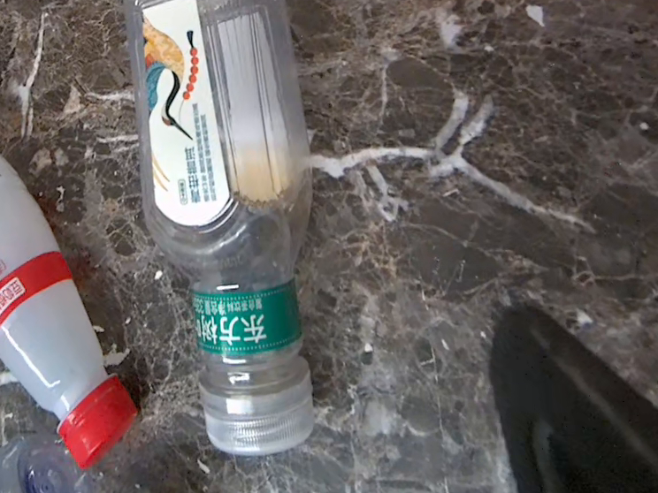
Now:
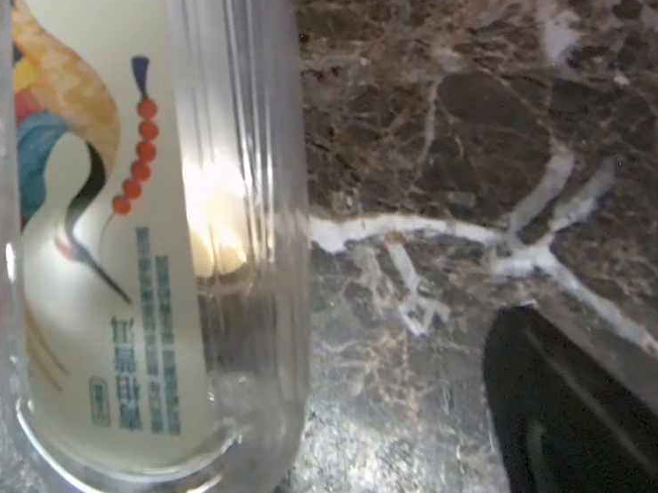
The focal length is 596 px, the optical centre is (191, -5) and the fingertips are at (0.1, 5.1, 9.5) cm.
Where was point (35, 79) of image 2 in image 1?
[152, 49]
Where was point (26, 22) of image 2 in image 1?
[148, 26]
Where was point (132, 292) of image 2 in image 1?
[192, 133]
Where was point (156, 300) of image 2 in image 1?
[202, 136]
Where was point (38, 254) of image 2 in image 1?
[155, 125]
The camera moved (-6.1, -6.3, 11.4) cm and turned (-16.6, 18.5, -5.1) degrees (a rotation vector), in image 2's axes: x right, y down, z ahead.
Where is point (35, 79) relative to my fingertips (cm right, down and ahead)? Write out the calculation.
In image 1: (152, 49)
Lens distortion: small
With the camera's turn undone = (152, 49) rotated by (16.6, -18.5, 5.1) degrees = (-54, -143)
Shift in y = -143 - 79 = -222 px
Pixels from centre = -143 - (-5) = -138 px
Depth = (focal length × move down - pixels from centre × move ahead) / shift = (596 × (-6.3) - (-138) × 11.4) / (-222) = (-3754.8 - (-1573.2)) / (-222) = -2181.6 / (-222) = 9.8 cm
Right of the camera = (x - centre x) × depth / focal length = (35 - 191) × 9.8 / 596 = -2.6 cm
Down from the camera = (y - centre y) × depth / focal length = (79 - (-5)) × 9.8 / 596 = 1.4 cm
Offset = (right, down, depth) - fingertips = (-2.6, 1.4, 9.8) - (0.1, 5.1, 9.5) = (-2.7, -3.7, 0.3) cm
Would the fingertips close on that exact spot? no
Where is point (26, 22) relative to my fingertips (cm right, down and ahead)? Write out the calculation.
In image 1: (148, 26)
Lens distortion: small
With the camera's turn undone = (148, 26) rotated by (16.6, -18.5, 5.1) degrees = (-58, -169)
Shift in y = -169 - 22 = -191 px
Pixels from centre = -169 - (-5) = -164 px
Depth = (focal length × move down - pixels from centre × move ahead) / shift = (596 × (-6.3) - (-164) × 11.4) / (-191) = (-3754.8 - (-1869.6)) / (-191) = -1885.2 / (-191) = 9.9 cm
Right of the camera = (x - centre x) × depth / focal length = (26 - 191) × 9.9 / 596 = -2.7 cm
Down from the camera = (y - centre y) × depth / focal length = (22 - (-5)) × 9.9 / 596 = 0.4 cm
Offset = (right, down, depth) - fingertips = (-2.7, 0.4, 9.9) - (0.1, 5.1, 9.5) = (-2.8, -4.7, 0.4) cm
Would the fingertips close on that exact spot? no
